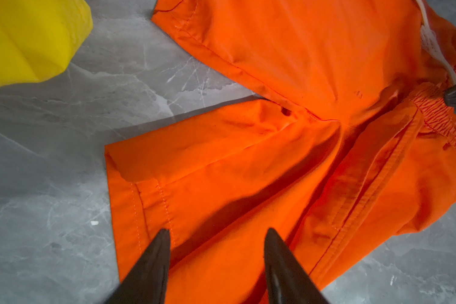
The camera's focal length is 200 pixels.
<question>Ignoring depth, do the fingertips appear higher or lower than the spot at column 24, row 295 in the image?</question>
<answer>higher</answer>
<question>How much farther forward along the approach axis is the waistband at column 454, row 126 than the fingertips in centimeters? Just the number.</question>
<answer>17.5</answer>
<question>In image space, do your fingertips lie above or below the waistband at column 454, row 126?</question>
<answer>below</answer>
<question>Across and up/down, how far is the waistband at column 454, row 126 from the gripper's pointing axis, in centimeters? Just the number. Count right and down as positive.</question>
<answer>31.9, 3.6</answer>
